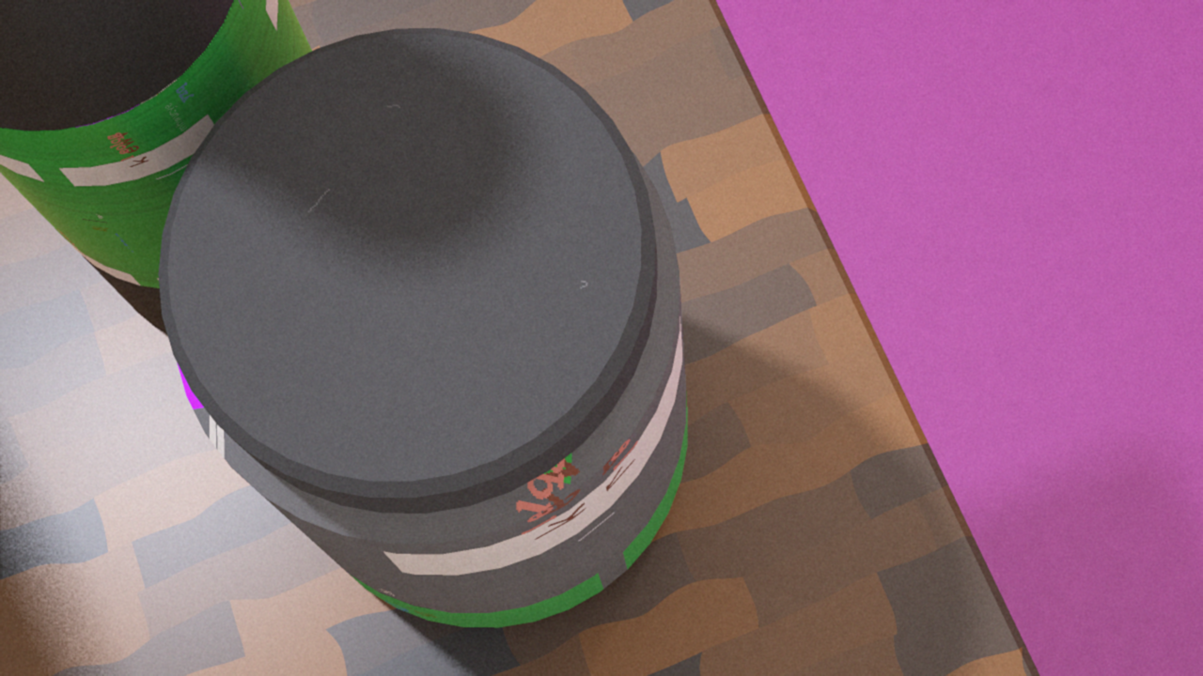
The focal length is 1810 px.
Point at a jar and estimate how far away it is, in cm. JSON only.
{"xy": [435, 321], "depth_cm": 26.8}
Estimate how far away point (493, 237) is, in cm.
27.1
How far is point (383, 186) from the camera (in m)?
0.275
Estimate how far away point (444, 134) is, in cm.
27.7
